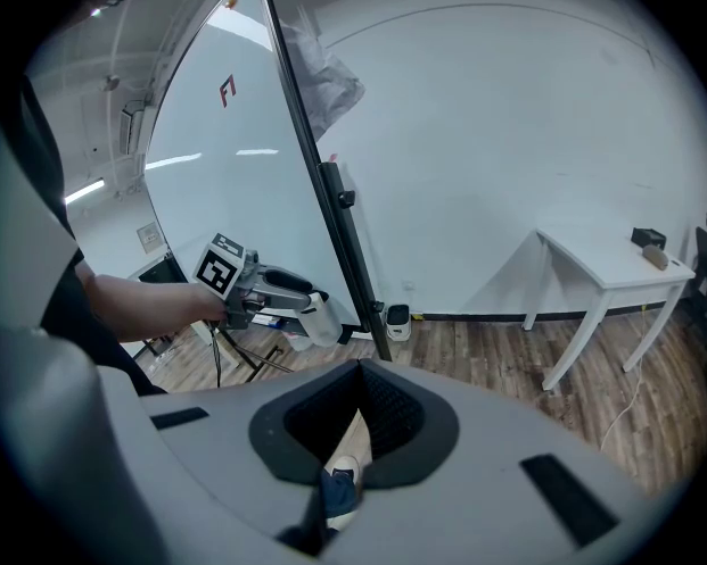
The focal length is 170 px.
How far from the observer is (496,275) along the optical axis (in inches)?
38.07

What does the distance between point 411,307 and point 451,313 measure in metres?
0.33

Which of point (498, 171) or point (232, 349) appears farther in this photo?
point (232, 349)

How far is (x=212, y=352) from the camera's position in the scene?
1754 mm

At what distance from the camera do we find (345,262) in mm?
289

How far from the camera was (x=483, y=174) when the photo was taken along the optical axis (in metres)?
0.71

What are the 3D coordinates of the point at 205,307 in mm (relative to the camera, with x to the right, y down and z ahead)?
(-250, 44, 238)

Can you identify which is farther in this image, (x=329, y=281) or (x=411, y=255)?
(x=411, y=255)

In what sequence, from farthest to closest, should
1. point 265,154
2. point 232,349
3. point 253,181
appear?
point 232,349, point 253,181, point 265,154

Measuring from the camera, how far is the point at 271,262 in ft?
1.24

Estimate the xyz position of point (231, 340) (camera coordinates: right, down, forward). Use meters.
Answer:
(-0.928, 0.447, 1.123)

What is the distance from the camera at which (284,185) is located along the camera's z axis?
0.846 ft

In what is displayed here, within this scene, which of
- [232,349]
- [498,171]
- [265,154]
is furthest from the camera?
[232,349]

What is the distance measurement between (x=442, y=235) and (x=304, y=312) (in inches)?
39.37

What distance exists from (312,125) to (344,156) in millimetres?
911

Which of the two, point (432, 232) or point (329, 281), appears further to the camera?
point (432, 232)

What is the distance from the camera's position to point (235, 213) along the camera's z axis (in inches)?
13.48

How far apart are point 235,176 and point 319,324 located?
1.183 ft

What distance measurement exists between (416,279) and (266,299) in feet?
3.73

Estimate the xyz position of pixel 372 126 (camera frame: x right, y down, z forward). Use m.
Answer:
(0.108, -0.904, 0.781)

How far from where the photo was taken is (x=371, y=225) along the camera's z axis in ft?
3.72

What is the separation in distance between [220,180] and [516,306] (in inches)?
68.92

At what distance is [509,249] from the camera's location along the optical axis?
2.783ft
